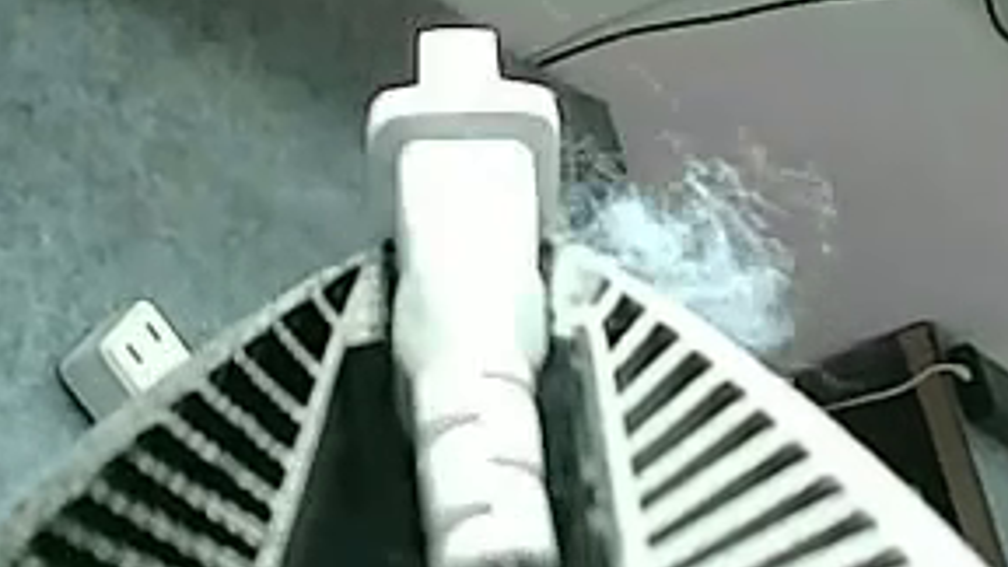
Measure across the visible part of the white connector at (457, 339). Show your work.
Actual span ≈ 1.2 cm
Edges: (393, 339), (544, 339)
Span in pixels = 544 - 393 = 151 px
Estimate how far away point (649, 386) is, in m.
0.11
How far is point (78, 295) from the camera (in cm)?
46.4
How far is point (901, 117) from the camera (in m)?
0.94
